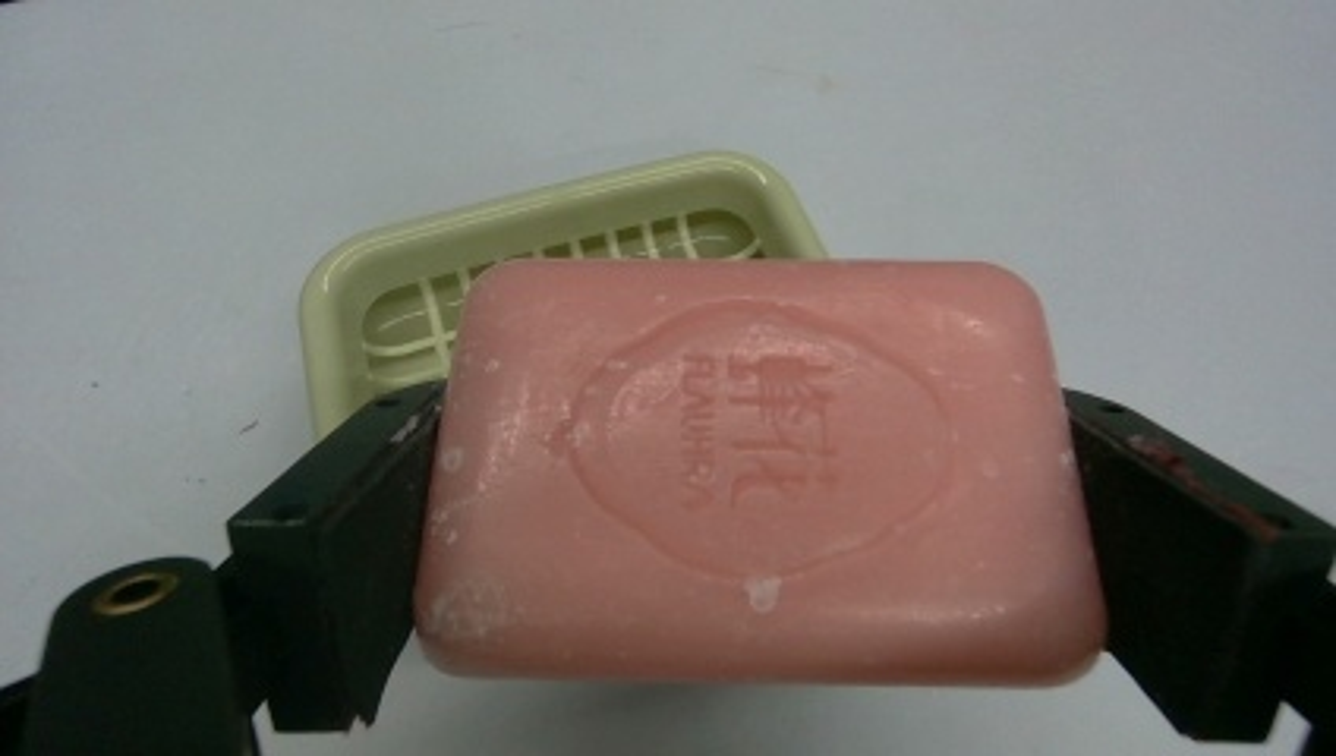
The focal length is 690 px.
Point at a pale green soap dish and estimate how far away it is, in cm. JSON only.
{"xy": [540, 222], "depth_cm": 16.9}
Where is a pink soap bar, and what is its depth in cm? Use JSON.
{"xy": [757, 474], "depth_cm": 7.1}
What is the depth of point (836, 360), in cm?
7.6
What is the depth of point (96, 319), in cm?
18.4
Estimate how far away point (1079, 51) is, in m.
0.248
